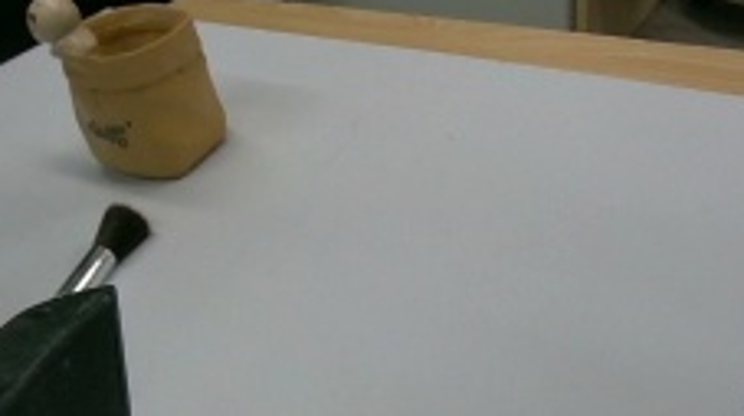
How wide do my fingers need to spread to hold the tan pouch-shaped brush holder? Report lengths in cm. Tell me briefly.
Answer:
Side to side, the width of the tan pouch-shaped brush holder is about 7.8 cm.
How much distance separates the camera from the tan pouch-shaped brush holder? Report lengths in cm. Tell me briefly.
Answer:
The distance between the lens and the tan pouch-shaped brush holder is 37.9 cm.
